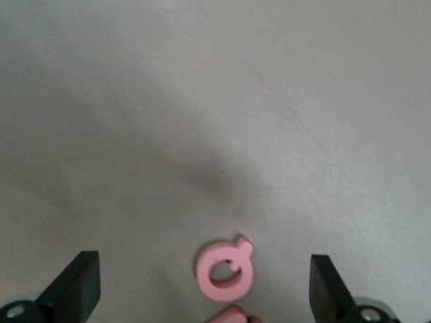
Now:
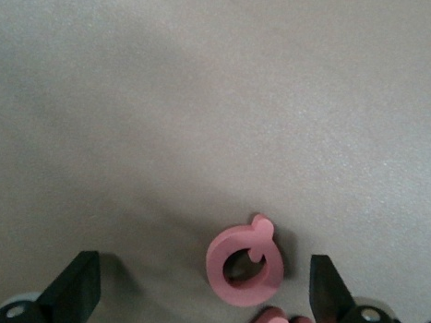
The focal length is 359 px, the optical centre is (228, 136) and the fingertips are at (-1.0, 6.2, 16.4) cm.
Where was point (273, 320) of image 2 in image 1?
[235, 315]
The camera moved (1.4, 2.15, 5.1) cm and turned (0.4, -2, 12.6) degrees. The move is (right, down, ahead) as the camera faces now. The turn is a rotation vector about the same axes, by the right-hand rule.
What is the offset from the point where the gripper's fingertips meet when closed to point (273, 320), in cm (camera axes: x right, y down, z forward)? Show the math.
Same point in image 1: (235, 315)
Lens distortion: small
Corrected for the turn = (235, 315) rotated by (-0.4, 2, -12.6) degrees = (287, 311)
Parallax in x = 287 - 273 = 14 px
Pixels from centre = 287 - 228 = 59 px
Depth = (focal length * move right - pixels from centre * move ahead) / parallax = (359 * 1.4 - 59 * 5.1) / 14 = (502.6 - 300.9) / 14 = 201.7 / 14 = 14.4 cm
Right of the camera = (x - centre x) * depth / focal length = (273 - 228) * 14.4 / 359 = 1.8 cm
Down from the camera = (y - centre y) * depth / focal length = (320 - 136) * 14.4 / 359 = 7.4 cm
From the fingertips = (right, down, depth) - fingertips = (1.8, 7.4, 14.4) - (-1.0, 6.2, 16.4) = (2.8, 1.2, -2.0) cm
Between the fingers? maybe
